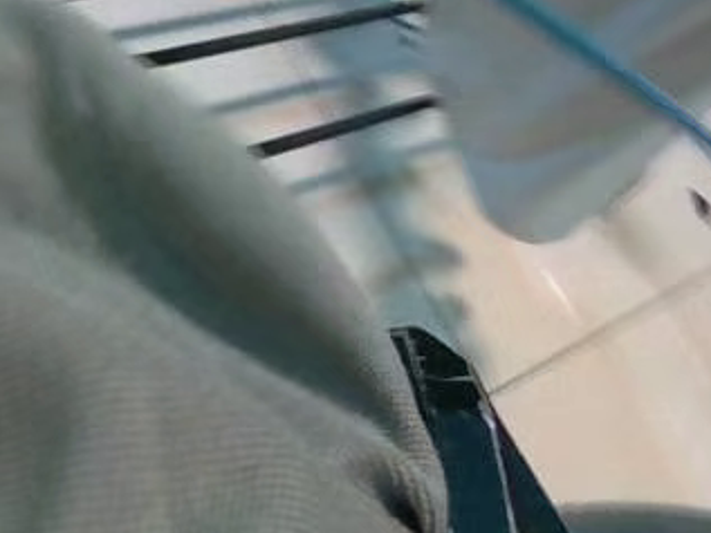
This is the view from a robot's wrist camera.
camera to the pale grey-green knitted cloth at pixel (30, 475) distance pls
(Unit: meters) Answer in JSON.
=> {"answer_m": 0.067}
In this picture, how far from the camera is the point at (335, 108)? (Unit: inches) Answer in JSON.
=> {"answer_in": 39.1}
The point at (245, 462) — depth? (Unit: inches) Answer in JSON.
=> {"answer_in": 2.7}
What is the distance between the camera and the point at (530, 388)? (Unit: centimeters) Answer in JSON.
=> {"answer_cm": 94.6}
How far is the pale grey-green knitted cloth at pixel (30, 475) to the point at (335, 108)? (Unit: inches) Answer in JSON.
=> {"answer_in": 37.2}
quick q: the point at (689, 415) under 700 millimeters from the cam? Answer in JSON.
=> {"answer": false}
